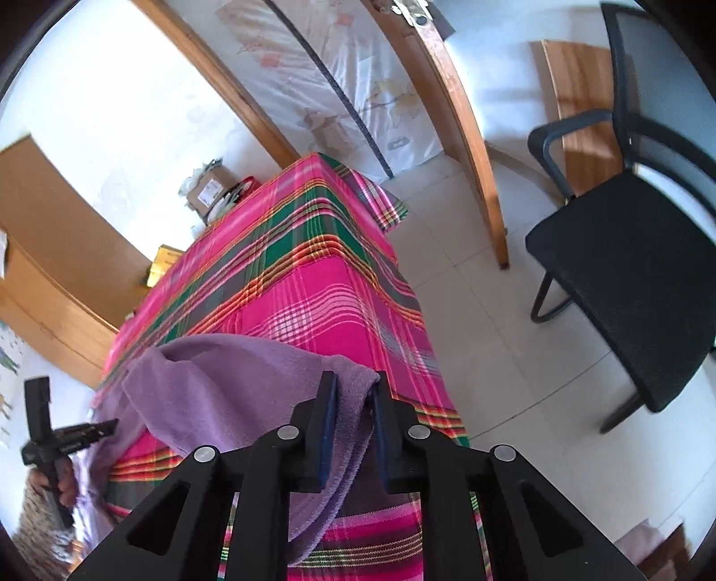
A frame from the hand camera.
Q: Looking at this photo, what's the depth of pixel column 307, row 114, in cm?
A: Looks like 119.3 cm.
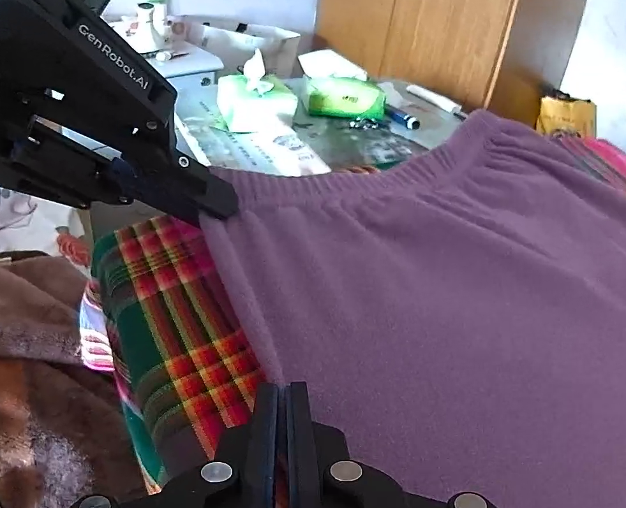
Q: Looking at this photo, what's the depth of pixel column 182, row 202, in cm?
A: Looks like 17.9 cm.
